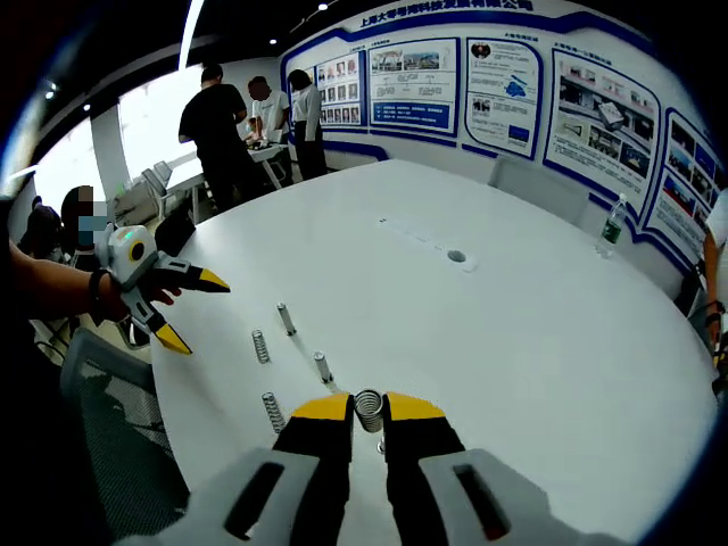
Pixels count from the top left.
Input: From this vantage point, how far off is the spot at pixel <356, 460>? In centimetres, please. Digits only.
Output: 20.1
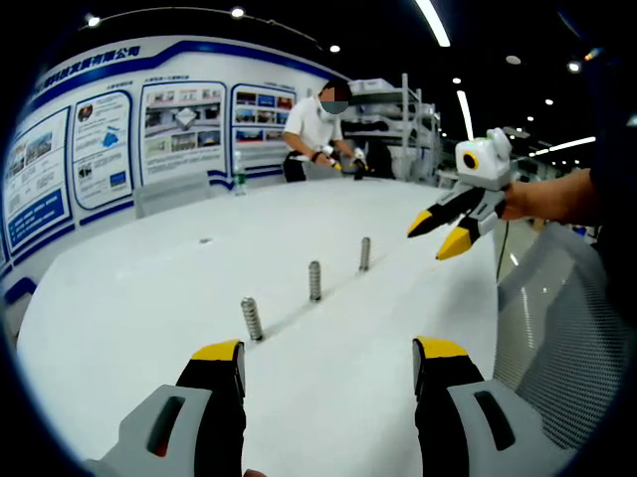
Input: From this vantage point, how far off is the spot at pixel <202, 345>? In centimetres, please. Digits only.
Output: 19.5
